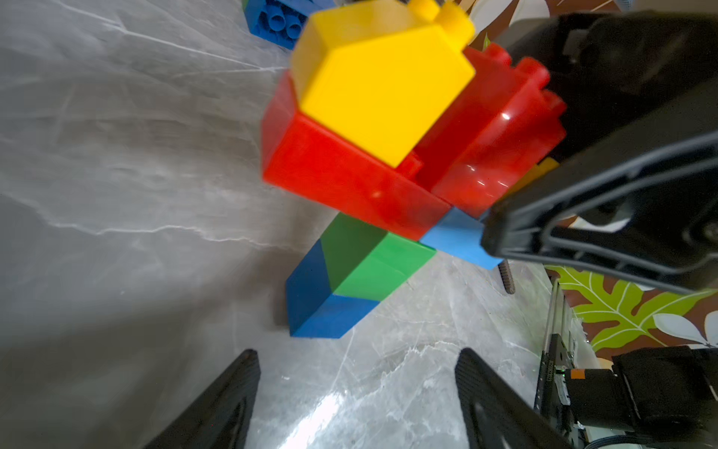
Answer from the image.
1. left or right of the jaws: the blue brick at pixel (275, 19)
Left.
2. How much reach is still needed along the approach axis to get level with the green brick at pixel (372, 259)?
0.016m.
3. Please state the horizontal and vertical adjustment that aligns the gripper's axis with the green brick at pixel (372, 259).
0.006m right; 0.034m up.
4. How far is the yellow brick at pixel (382, 70) displaced sideways from the gripper fingers?
0.005m right.
